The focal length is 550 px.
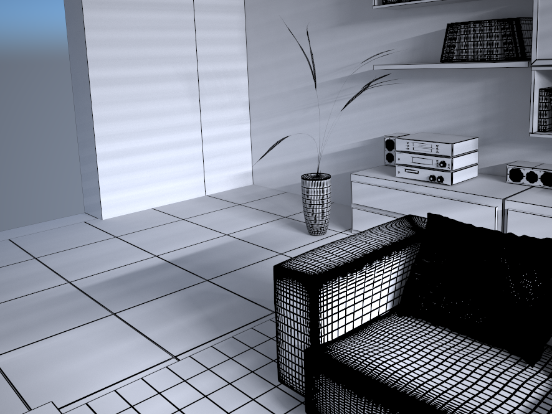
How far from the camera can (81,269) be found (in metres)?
3.61

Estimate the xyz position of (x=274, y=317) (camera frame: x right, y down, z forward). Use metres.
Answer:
(-0.01, 0.56, 2.87)

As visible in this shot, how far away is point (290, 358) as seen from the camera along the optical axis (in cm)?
211

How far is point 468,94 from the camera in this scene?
3757mm

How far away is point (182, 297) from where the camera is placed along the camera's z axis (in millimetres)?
3146

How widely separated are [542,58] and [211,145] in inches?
123

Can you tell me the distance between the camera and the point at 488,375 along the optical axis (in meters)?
1.78

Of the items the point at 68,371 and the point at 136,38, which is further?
the point at 136,38

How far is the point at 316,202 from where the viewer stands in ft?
12.9

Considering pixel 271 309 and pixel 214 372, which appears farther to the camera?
pixel 271 309

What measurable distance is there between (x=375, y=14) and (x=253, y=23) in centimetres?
148

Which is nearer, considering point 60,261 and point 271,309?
point 271,309

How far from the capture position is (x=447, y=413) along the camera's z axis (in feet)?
5.25

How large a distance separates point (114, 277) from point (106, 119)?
1643mm

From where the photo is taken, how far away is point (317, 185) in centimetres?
390

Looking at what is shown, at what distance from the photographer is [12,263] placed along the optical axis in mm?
3761

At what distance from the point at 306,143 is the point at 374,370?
341cm

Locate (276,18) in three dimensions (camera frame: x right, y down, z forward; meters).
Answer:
(0.01, -1.75, 4.98)

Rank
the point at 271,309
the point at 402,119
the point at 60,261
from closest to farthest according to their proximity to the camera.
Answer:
the point at 271,309
the point at 60,261
the point at 402,119

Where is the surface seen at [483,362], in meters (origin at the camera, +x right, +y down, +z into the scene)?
(0.67, 0.50, 1.85)

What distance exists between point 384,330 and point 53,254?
2.67 meters

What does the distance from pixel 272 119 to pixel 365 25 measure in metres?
1.42

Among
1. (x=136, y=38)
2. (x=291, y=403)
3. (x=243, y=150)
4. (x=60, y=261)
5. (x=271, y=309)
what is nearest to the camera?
(x=291, y=403)
